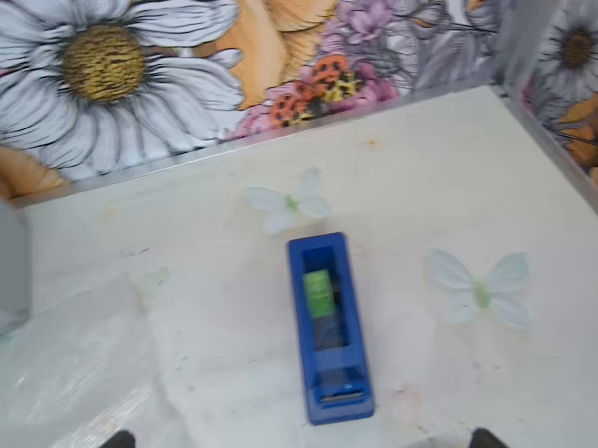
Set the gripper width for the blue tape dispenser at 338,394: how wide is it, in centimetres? 5.3 centimetres
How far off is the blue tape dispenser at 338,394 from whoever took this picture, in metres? 0.273 metres
